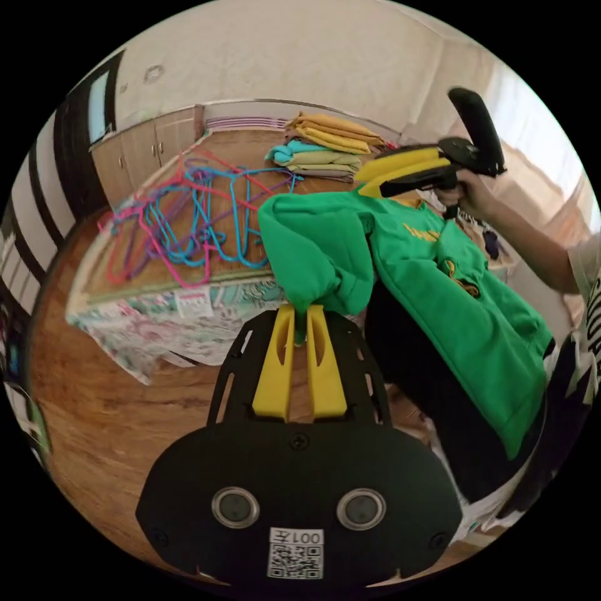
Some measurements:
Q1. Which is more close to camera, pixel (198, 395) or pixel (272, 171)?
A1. pixel (272, 171)

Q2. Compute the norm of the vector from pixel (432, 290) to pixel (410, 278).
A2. 4.0cm

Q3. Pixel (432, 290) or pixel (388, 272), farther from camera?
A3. pixel (388, 272)

